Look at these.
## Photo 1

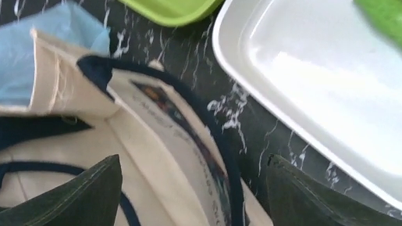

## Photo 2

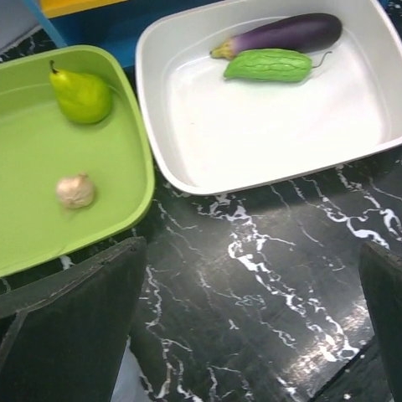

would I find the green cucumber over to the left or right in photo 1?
Right
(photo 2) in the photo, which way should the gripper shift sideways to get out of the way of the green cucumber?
Left
